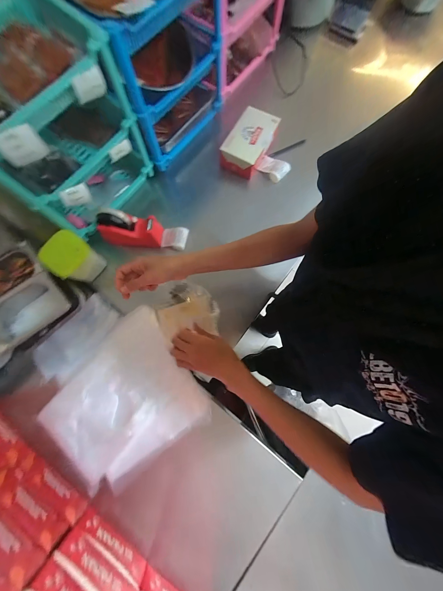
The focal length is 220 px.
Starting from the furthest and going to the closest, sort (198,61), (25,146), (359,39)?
(359,39) > (198,61) > (25,146)

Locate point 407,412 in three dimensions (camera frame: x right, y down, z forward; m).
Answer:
(0.160, 0.101, 0.188)

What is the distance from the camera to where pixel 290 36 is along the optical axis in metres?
0.674

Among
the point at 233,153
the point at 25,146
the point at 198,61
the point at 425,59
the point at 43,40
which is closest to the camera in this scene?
the point at 25,146

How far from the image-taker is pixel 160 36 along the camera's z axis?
44.5 cm

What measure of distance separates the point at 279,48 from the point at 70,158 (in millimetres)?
724

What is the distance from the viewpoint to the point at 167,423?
51.0 cm

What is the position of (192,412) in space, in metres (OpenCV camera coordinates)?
(-0.071, 0.284, 0.530)

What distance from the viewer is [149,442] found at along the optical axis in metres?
0.492

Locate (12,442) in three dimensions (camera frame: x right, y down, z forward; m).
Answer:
(-0.474, 0.332, 0.493)

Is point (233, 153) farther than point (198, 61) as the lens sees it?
Yes

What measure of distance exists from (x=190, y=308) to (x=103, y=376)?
0.896ft

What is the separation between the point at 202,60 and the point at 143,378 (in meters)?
0.763

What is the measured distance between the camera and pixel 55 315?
0.500 meters

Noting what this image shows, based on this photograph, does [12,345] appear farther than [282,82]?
No

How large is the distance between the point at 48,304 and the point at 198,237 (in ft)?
1.632

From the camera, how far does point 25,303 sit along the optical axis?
53.6 cm

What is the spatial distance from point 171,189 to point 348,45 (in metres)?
0.776

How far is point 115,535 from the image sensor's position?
18.59 inches

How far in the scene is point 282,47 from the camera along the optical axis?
68.2 cm

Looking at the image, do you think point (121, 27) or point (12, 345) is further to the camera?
point (12, 345)

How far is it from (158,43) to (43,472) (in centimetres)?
98.1

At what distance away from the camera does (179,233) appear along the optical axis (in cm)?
60.0
